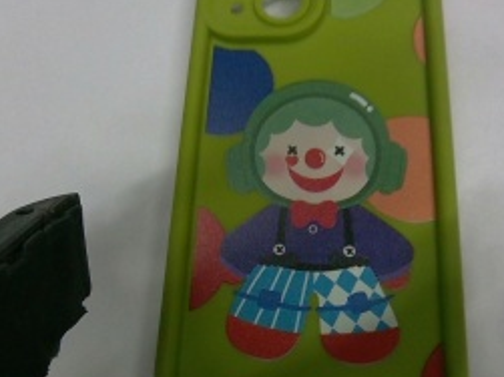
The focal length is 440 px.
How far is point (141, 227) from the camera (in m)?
0.133
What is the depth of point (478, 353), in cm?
11.3
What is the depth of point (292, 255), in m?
0.114
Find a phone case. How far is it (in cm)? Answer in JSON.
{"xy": [312, 341], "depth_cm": 10.7}
